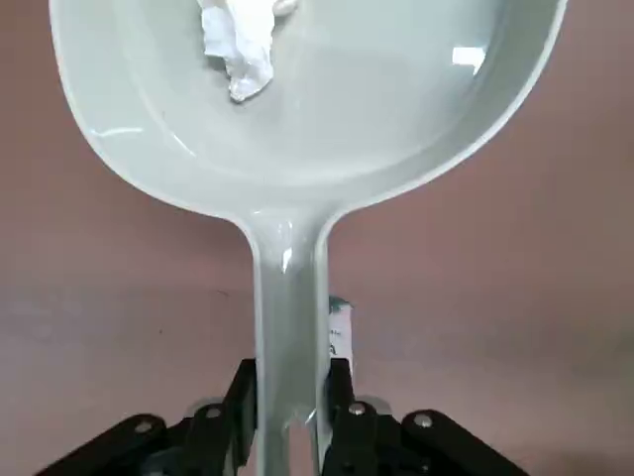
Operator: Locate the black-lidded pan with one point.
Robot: The camera can't see the black-lidded pan from here.
